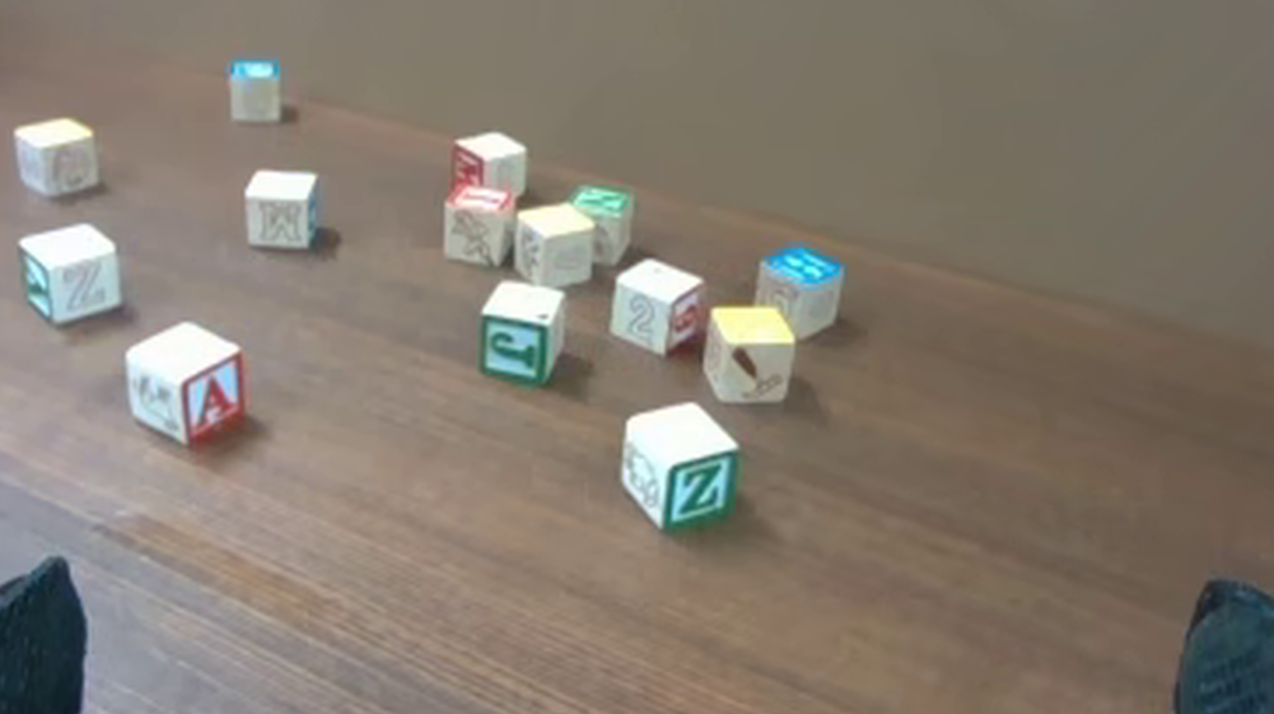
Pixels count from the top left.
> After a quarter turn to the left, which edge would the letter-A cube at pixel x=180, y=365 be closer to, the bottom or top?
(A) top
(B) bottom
(B) bottom
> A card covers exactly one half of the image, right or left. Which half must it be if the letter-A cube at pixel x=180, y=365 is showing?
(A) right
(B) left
(A) right
